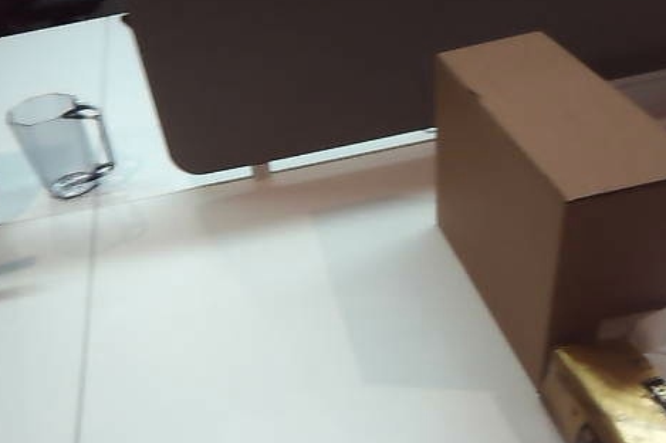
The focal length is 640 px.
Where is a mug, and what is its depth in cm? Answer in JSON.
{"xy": [64, 145], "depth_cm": 75.4}
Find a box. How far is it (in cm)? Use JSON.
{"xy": [560, 196], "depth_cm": 37.7}
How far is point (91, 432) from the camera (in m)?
0.52
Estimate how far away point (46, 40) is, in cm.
129.4
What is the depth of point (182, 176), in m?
0.81
